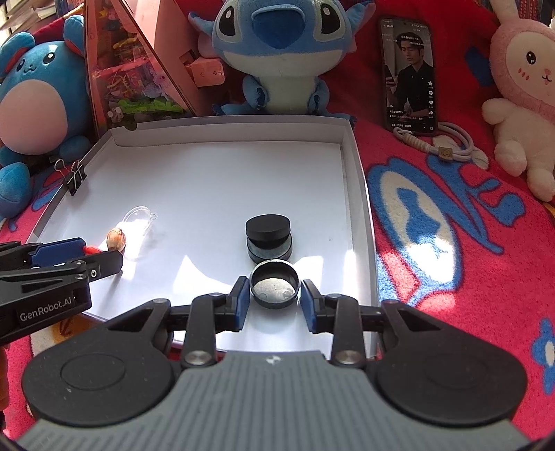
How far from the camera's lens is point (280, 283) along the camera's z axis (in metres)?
0.17

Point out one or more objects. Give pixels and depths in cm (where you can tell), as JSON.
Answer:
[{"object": "phone", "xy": [409, 73], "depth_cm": 26.6}, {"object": "brown nut", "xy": [115, 240], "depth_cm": 18.9}, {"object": "black binder clip", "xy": [74, 175], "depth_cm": 22.4}, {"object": "round dark cup", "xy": [274, 284], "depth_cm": 17.3}, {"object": "shallow white box lid", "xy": [350, 146], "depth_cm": 23.2}, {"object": "clear plastic half-shell", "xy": [139, 218]}]

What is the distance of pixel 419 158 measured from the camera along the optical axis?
0.854ft

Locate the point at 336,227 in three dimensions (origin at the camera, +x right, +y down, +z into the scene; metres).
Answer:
(0.051, 0.005, 0.206)

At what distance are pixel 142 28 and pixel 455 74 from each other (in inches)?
16.18

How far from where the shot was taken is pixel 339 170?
0.802ft

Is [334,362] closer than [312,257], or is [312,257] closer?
[334,362]

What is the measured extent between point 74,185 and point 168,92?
15.5 centimetres

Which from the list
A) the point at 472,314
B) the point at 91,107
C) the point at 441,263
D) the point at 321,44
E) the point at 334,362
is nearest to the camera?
the point at 334,362

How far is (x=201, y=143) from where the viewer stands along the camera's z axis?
285mm

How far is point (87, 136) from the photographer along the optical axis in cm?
31.1

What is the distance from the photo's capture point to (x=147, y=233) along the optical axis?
20.8 cm

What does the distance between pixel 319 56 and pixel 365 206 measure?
0.515 ft

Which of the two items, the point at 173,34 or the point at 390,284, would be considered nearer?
the point at 390,284

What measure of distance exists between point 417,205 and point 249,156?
17.4 cm

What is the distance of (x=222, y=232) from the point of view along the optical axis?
0.684 ft

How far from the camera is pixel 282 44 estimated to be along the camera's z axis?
19.9 cm

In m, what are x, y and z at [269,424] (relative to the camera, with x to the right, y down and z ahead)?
(-0.001, 0.037, 0.036)
